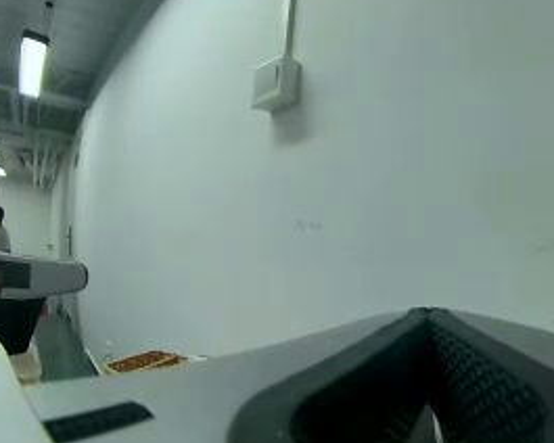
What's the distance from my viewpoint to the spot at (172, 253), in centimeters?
roughly 102 centimeters
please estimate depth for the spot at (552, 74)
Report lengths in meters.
roughly 0.23 meters
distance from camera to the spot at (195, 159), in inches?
roughly 36 inches
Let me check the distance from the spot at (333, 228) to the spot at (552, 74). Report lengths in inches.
roughly 15 inches
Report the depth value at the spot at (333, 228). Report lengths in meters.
roughly 0.50 meters
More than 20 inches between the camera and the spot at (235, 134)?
yes
